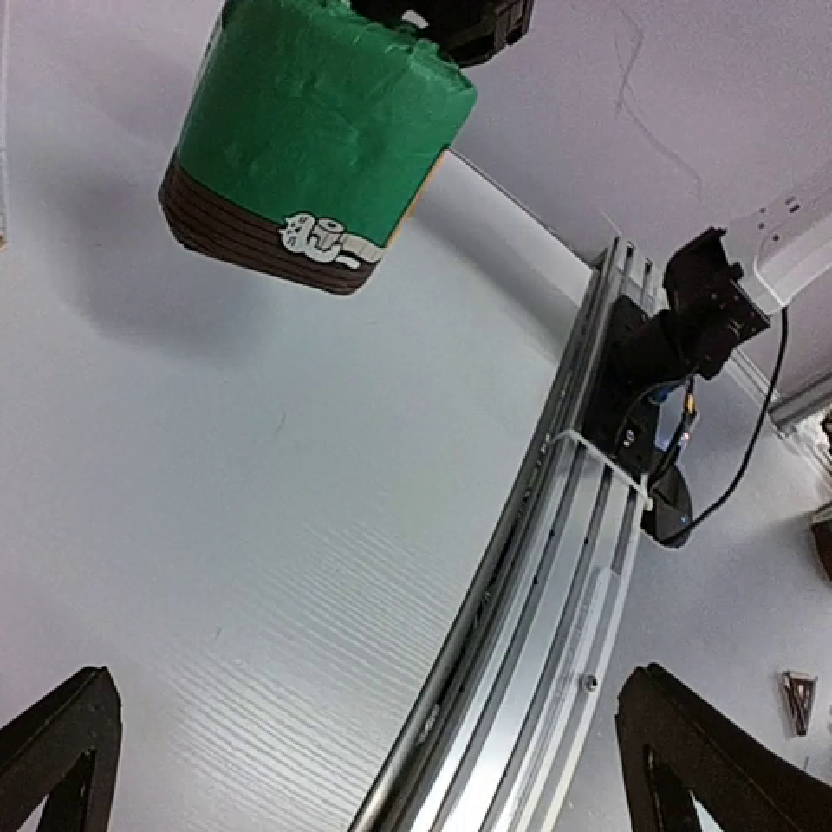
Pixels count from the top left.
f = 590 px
[request] I need the distance between the fingertips and the green roll at (x=325, y=113). In centimeters, please.
[reply] Approx. 19.4 cm
